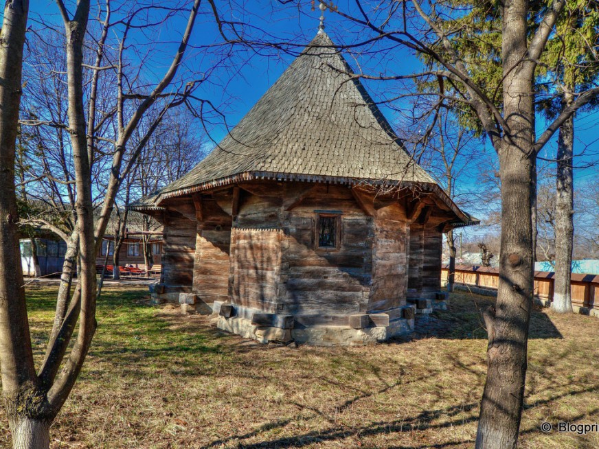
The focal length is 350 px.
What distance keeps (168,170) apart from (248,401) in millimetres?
20765

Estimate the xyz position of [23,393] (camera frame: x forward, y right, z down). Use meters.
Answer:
(2.69, -2.10, 1.29)

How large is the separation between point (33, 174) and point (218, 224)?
5740 mm

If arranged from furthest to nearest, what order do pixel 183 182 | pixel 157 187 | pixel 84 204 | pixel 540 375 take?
1. pixel 157 187
2. pixel 183 182
3. pixel 540 375
4. pixel 84 204

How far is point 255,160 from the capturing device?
7326mm

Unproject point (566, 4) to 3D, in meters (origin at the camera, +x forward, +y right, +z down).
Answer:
(3.30, 2.61, -2.15)

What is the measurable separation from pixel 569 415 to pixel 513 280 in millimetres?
3247

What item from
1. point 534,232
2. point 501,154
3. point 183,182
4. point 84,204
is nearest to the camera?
point 84,204

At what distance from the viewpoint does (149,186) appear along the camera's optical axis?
875 inches

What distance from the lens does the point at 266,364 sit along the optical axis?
6353 millimetres

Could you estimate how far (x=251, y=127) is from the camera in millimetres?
10139

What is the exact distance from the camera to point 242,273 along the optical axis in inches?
334

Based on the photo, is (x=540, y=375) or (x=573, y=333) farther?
(x=573, y=333)

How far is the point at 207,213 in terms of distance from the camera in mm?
10171

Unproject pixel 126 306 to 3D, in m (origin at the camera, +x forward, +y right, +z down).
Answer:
(12.08, -5.98, 2.83)

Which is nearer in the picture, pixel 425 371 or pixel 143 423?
pixel 143 423

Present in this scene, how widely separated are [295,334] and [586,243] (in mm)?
49935

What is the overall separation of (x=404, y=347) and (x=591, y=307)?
10189 mm

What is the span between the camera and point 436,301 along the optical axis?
13.4 meters

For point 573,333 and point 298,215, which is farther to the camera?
point 573,333

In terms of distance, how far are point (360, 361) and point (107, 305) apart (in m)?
9.81

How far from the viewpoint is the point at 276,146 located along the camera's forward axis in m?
7.76

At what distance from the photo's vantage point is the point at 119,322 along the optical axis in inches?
374
